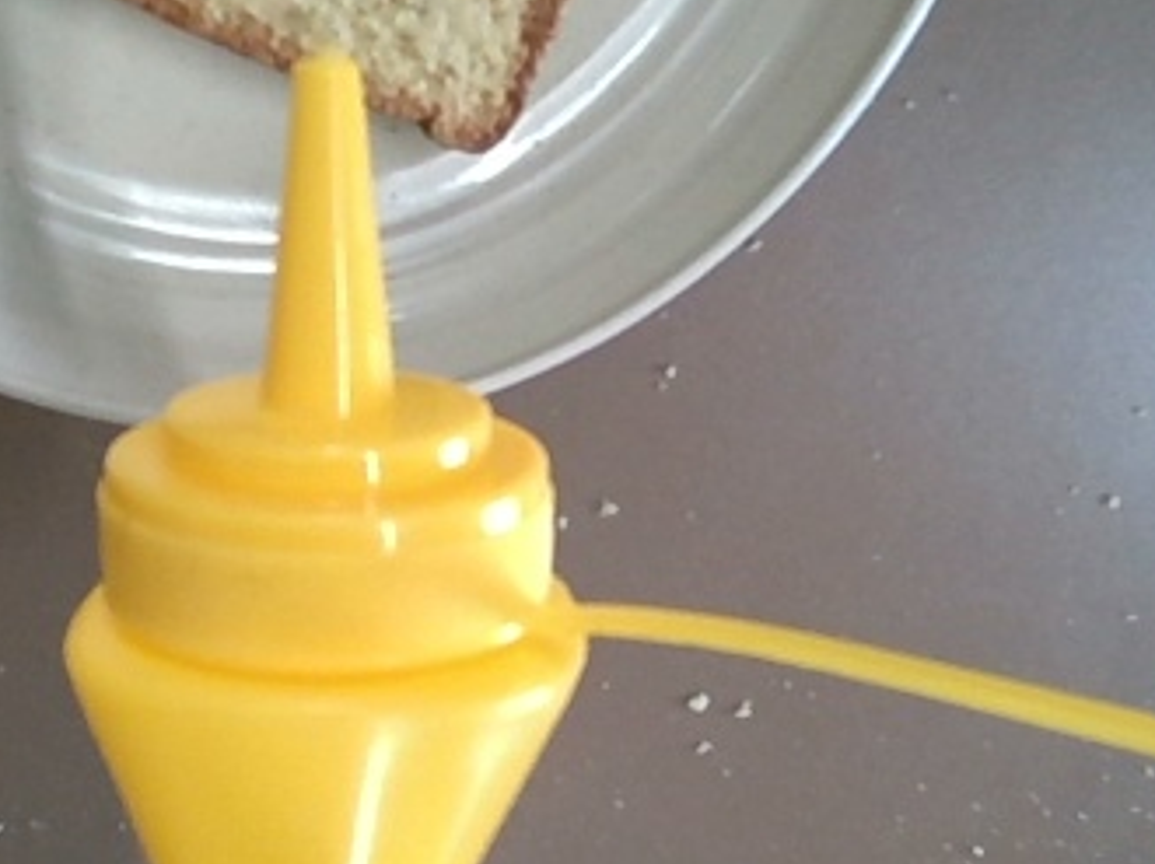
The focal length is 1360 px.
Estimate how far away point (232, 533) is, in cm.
10.6
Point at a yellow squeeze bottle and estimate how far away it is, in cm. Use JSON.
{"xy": [327, 652], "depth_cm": 10.7}
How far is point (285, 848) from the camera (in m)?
0.108
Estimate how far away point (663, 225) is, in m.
0.211
